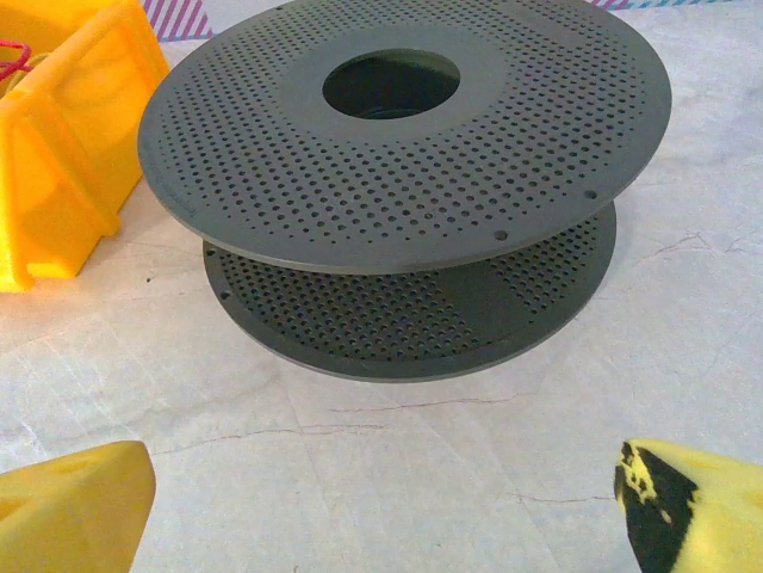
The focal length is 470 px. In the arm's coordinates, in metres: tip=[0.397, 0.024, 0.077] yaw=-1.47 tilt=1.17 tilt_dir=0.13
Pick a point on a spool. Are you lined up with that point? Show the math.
Spool: pixel (405, 130)
Going straight down, the gripper lands at: (401, 541)
Error right in the picture ≈ 0.010 m
Error up in the picture ≈ 0.114 m
Picture right, in the arm's axes = (cos(yaw), sin(yaw)) = (cos(-1.47), sin(-1.47)) = (0.101, -0.995)
Picture up, in the arm's axes = (-sin(yaw), cos(yaw)) = (0.995, 0.101)
Move = error right * picture right + error up * picture up = 0.010 * (0.101, -0.995) + 0.114 * (0.995, 0.101) = (0.114, 0.002) m
New position = tip + move = (0.397, 0.024) + (0.114, 0.002) = (0.511, 0.026) m
Distance to move = sqrt(0.114^2 + 0.002^2) = 0.114 m
Lined up (within 0.02 m)? 0.114 >= 0.02, so no
